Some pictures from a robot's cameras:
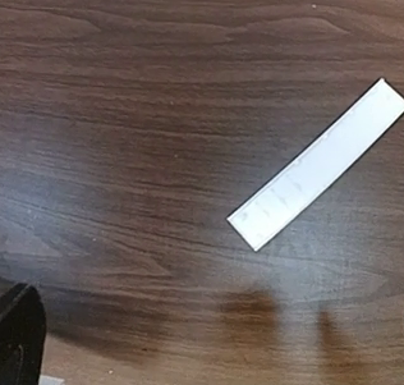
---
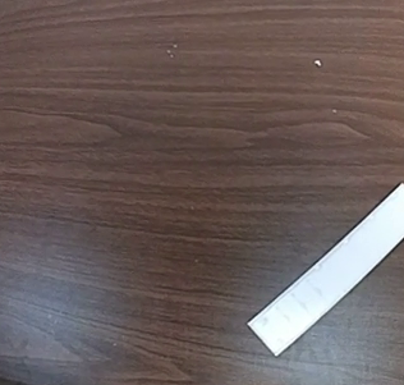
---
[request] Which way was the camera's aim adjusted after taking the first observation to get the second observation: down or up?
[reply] up
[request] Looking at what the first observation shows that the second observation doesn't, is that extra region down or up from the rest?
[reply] down
